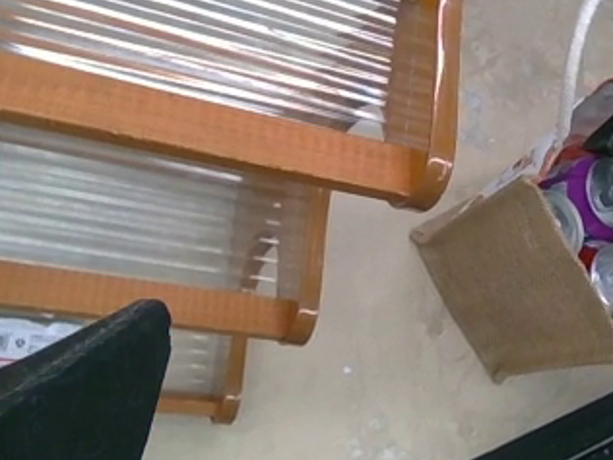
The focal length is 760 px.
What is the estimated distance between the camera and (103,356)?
13.1cm

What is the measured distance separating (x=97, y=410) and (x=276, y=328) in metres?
0.261

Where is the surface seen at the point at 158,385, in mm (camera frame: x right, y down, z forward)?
(-28, 30, 154)

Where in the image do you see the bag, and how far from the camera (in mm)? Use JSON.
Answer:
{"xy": [513, 295], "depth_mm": 524}

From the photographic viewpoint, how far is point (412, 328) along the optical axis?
0.587 meters

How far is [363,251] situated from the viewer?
587 millimetres

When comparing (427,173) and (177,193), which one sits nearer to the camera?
(427,173)

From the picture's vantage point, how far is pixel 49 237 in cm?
37.2

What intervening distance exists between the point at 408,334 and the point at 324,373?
0.242 ft

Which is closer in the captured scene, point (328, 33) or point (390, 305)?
point (328, 33)

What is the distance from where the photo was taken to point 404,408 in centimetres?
57.2

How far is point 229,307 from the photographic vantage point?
1.257 ft

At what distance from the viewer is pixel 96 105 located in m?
0.246

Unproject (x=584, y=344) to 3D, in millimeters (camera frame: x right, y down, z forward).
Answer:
(185, 77, 487)

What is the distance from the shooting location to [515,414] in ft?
1.973

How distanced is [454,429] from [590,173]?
0.730 feet

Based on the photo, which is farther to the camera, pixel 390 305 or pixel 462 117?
pixel 462 117

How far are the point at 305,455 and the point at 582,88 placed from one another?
0.424 metres
